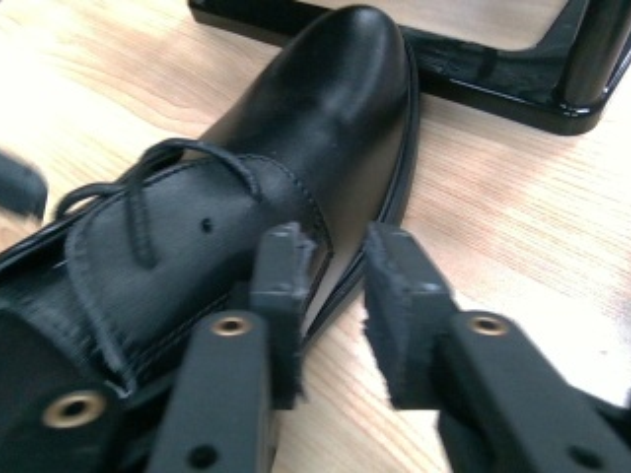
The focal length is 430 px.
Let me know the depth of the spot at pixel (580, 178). 184 millimetres
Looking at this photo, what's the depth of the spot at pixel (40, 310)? 81 millimetres
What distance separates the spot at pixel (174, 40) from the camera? 303 millimetres
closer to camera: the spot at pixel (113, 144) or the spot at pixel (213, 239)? the spot at pixel (213, 239)
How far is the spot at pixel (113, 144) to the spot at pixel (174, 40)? 94 millimetres
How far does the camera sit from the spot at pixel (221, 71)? 273 millimetres
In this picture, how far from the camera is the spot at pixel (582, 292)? 164 millimetres
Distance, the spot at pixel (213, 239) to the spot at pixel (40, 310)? 38 millimetres
